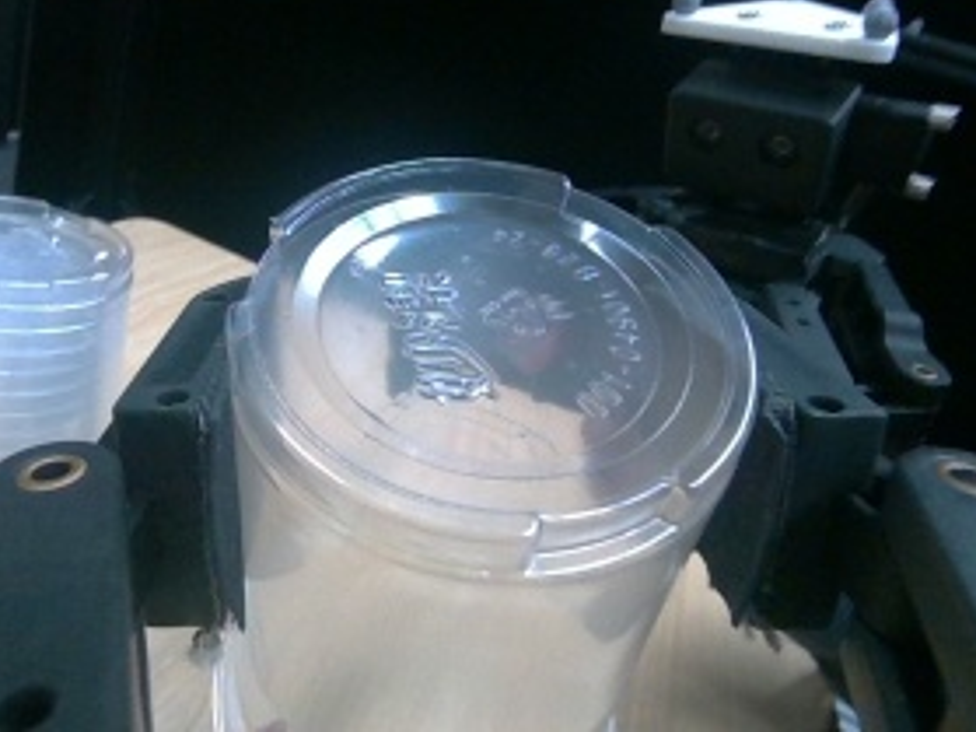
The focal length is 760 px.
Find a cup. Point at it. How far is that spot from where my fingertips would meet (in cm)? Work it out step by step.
Where the fingertips would meet: at (460, 356), depth ≈ 11.2 cm
Cup: at (491, 344), depth ≈ 8.1 cm
Ahead = object depth - fingertip depth = 8.1 - 11.2 = -3.1 cm
Right of the fingertips ≈ 0.0 cm
Down from the fingertips ≈ -0.3 cm
Distance = sqrt(ahead^2 + right^2 + down^2) = sqrt((-3.1)^2 + 0.0^2 + (-0.3)^2) = 3.1 cm
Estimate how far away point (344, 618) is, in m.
0.075
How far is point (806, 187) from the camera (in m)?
0.189
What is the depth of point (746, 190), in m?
0.200
